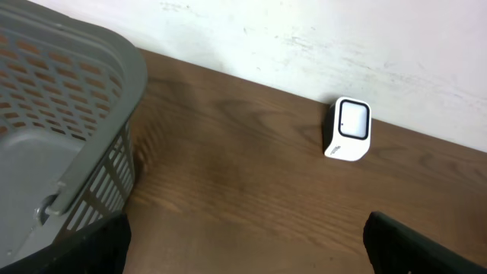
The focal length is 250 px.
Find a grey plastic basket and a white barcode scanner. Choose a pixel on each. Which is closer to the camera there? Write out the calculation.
Grey plastic basket: at (73, 71), depth ≈ 31.2 cm
White barcode scanner: at (347, 122), depth ≈ 53.4 cm
Comparison: 31.2 < 53.4
Closer to the camera: grey plastic basket
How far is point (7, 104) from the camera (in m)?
0.409
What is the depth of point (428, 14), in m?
0.418
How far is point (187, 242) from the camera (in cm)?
42.5
